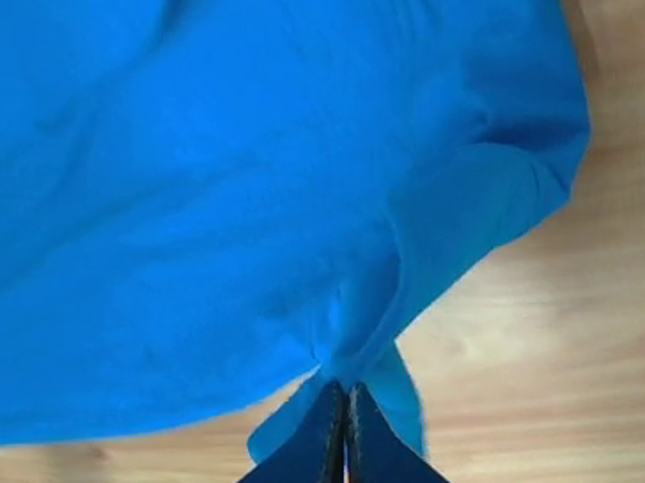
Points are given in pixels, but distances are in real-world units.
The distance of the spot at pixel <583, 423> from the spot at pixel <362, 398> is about 279mm.
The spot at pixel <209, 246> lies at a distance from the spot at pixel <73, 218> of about 113mm.
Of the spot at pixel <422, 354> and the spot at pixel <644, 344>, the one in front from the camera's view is the spot at pixel <644, 344>.
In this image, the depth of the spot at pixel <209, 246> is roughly 426mm.
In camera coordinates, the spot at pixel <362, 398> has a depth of 124mm.
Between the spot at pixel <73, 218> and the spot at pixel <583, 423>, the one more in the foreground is the spot at pixel <583, 423>.
